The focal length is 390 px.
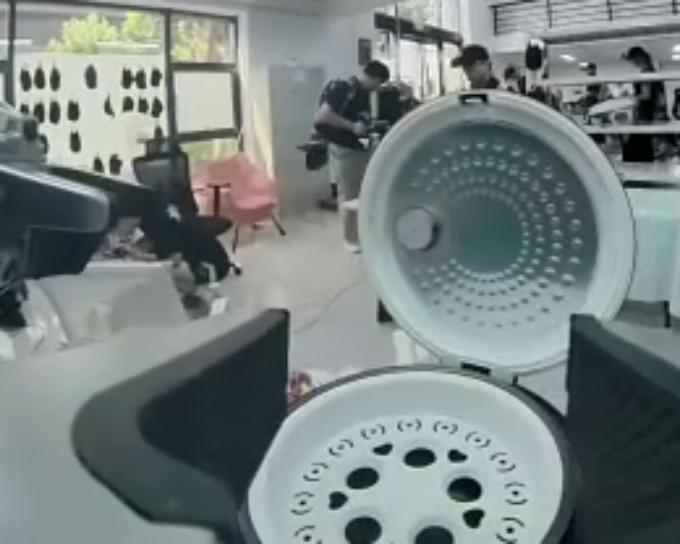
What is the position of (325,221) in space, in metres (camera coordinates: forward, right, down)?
(4.542, -0.170, -0.563)

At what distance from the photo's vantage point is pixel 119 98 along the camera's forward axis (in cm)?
385.2

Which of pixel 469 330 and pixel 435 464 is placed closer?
pixel 435 464

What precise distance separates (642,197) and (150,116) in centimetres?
467.5

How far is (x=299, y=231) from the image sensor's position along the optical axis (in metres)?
4.259

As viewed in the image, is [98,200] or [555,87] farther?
[555,87]

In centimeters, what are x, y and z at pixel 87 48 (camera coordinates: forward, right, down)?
(346.7, -276.0, -204.5)

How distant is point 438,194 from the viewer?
1.239 ft

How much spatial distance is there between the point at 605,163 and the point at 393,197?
0.215 metres

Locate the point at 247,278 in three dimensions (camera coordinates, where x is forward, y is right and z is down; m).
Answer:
(3.255, -0.726, 0.065)

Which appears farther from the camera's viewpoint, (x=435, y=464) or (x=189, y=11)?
(x=189, y=11)

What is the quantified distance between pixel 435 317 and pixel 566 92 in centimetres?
357.7

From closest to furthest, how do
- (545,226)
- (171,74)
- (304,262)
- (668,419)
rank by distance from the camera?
1. (668,419)
2. (545,226)
3. (304,262)
4. (171,74)

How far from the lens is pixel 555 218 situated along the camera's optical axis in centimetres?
31.2

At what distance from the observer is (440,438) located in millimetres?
345

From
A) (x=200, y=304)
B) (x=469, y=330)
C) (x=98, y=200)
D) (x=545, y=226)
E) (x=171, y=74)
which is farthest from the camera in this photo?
(x=171, y=74)

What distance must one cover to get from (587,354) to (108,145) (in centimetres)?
479.7

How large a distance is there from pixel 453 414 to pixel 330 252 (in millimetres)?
3253

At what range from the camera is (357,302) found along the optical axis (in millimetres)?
2718

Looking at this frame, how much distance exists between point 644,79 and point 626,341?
339.0 cm

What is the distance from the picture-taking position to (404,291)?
1.421 feet

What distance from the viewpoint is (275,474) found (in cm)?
31.1

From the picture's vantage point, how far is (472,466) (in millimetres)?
311
